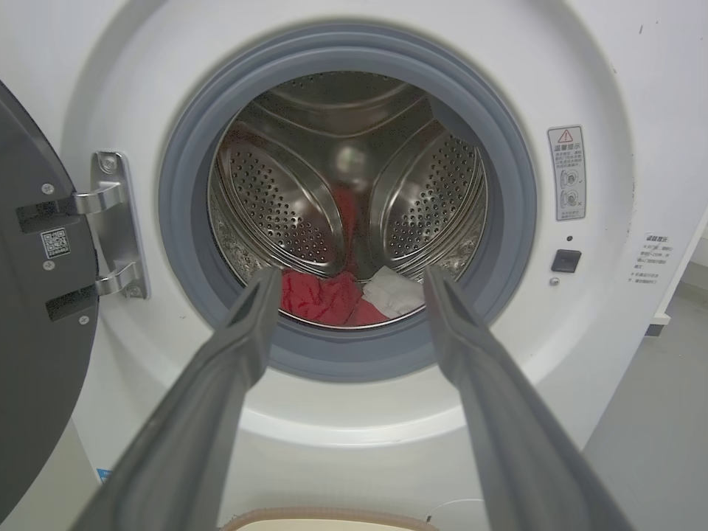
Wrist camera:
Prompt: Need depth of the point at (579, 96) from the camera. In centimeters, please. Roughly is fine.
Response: Roughly 27 centimeters.

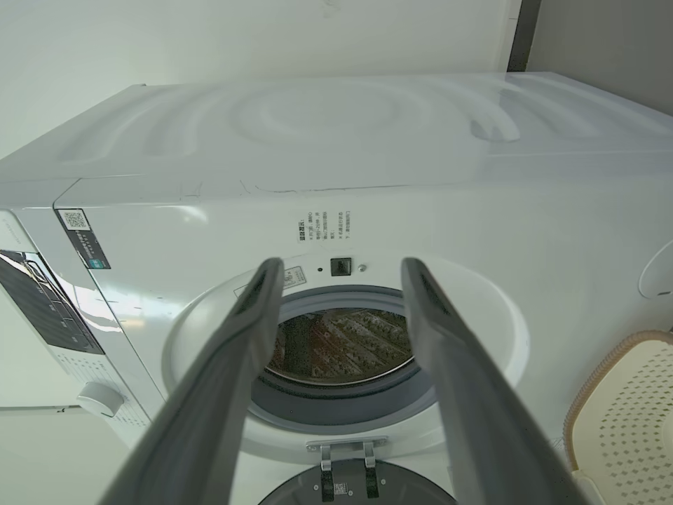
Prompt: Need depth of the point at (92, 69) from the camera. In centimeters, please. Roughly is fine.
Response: Roughly 78 centimeters.

